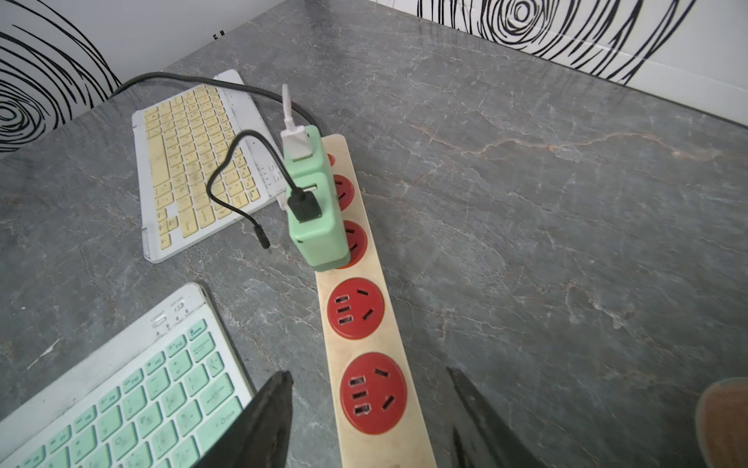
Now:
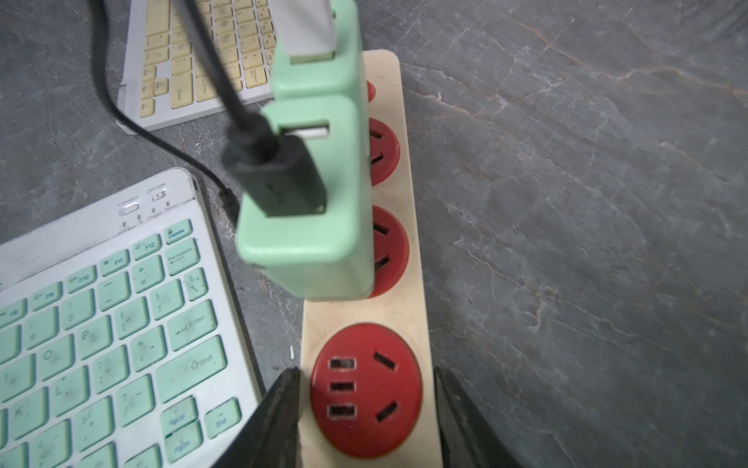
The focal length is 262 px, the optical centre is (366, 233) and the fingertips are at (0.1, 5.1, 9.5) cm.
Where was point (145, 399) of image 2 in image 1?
[192, 453]
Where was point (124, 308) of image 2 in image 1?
[168, 394]
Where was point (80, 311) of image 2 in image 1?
[136, 404]
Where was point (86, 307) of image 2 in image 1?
[140, 400]
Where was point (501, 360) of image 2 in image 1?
[424, 365]
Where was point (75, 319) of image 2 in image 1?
[134, 411]
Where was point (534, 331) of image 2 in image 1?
[442, 341]
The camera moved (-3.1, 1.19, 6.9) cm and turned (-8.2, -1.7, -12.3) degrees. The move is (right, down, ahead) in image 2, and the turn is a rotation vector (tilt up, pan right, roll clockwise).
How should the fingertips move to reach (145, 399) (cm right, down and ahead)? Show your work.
Same point in image 1: (192, 453)
Lens distortion: small, but non-square pixels can throw off triangulation
Depth by eye ≈ 11.1 cm
Right of the camera ≈ -9.4 cm
Down from the camera ≈ 6.6 cm
Offset = (right, down, depth) - fingertips = (-9.4, 6.6, 11.1) - (0.1, 5.1, 9.5) = (-9.5, 1.5, 1.6) cm
Between the fingers? no
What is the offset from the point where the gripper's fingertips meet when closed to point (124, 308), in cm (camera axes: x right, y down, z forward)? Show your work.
Same point in image 1: (168, 394)
Lens distortion: small
With the camera's turn undone = (168, 394) rotated by (8.2, 1.7, 12.3) degrees = (168, 304)
Shift in x = 168 - 124 = 44 px
Pixels from centre = 168 - 366 = -198 px
Depth = (focal length · move right - pixels from centre · move ahead) / shift = (262 · (-3.1) - (-198) · 6.9) / 44 = (-812.2 - (-1366.2)) / 44 = 554 / 44 = 12.6 cm
Right of the camera ≈ -11.6 cm
Down from the camera ≈ 3.4 cm
Offset = (right, down, depth) - fingertips = (-11.6, 3.4, 12.6) - (0.1, 5.1, 9.5) = (-11.7, -1.7, 3.1) cm
Between the fingers? no
